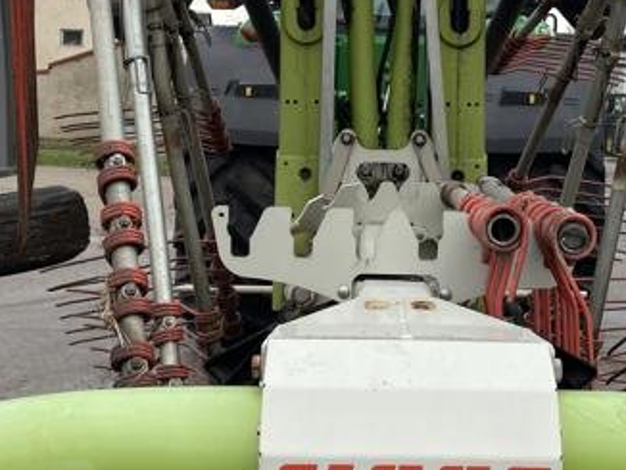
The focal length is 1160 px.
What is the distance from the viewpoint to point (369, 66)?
3.62 meters

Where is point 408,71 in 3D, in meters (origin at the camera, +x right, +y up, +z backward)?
(0.31, 0.53, -3.70)

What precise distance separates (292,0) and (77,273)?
6.83 meters

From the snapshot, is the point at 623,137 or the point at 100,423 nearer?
the point at 100,423

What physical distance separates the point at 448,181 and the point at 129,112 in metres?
1.15

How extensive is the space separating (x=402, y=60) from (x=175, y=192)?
1.04 meters

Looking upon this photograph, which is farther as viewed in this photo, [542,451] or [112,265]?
[112,265]

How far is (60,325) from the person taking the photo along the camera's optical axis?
784cm

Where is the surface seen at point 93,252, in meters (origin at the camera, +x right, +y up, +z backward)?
(-2.15, -0.16, -11.60)

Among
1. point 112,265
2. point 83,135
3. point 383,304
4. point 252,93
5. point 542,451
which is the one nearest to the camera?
point 542,451

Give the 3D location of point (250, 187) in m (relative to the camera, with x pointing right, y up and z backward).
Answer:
(-0.25, 0.20, -4.70)

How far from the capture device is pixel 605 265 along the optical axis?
8.62 ft

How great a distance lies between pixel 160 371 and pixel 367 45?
5.96ft

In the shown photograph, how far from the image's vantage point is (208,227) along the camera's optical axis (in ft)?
12.0

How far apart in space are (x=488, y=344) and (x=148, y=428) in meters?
0.38

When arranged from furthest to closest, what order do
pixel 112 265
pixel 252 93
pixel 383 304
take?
pixel 252 93 > pixel 112 265 > pixel 383 304

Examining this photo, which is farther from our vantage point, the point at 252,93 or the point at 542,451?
the point at 252,93

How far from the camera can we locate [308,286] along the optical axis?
2667mm

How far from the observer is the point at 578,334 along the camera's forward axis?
2337 millimetres

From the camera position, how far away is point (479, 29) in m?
3.40

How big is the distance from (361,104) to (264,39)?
21.2 inches

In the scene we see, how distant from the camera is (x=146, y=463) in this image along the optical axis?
4.10ft

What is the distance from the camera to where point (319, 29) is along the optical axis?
11.4ft
